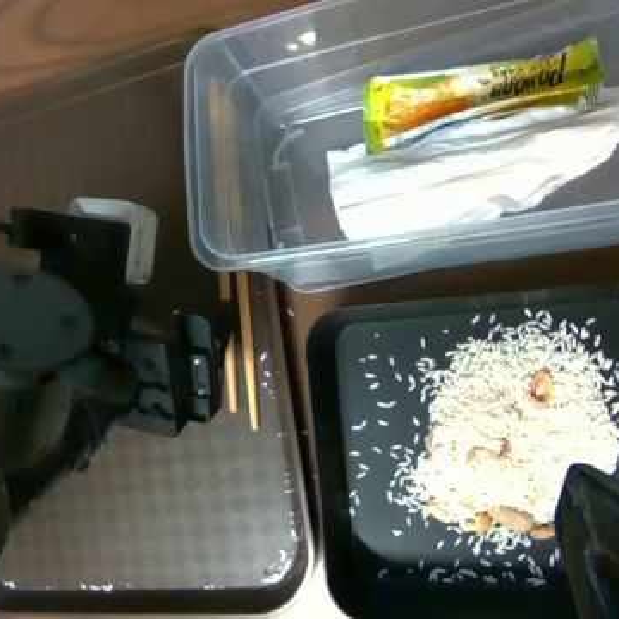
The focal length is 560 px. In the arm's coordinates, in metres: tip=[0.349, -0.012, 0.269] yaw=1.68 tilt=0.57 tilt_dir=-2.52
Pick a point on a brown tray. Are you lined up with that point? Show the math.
Brown tray: pixel (167, 532)
Where the gripper would land: (407, 387)
Gap right in the image ≈ -0.170 m
Gap up in the image ≈ -0.109 m
Image right, in the arm's axes = (cos(yaw), sin(yaw)) = (cos(1.68), sin(1.68)) = (-0.109, 0.994)
Image up, in the arm's axes = (-sin(yaw), cos(yaw)) = (-0.994, -0.109)
Move = gap right × image right + gap up × image up = -0.170 × (-0.109, 0.994) + (-0.109) × (-0.994, -0.109) = (0.127, -0.157) m
Target = tip + move = (0.349, -0.012) + (0.127, -0.157) = (0.476, -0.169) m
Length of the move = √(0.127² + (-0.157)²) = 0.202 m
Lined up (within 0.02 m)? 0.202 ≥ 0.02, so no
